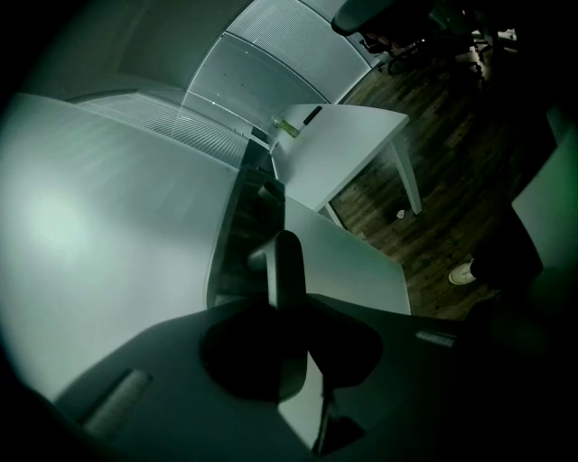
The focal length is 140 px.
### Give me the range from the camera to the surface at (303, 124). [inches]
32.6 inches

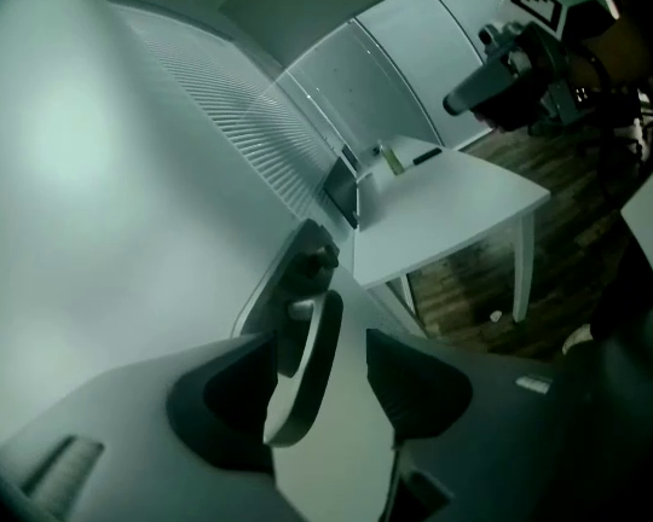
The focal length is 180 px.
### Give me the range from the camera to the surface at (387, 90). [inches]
65.0 inches

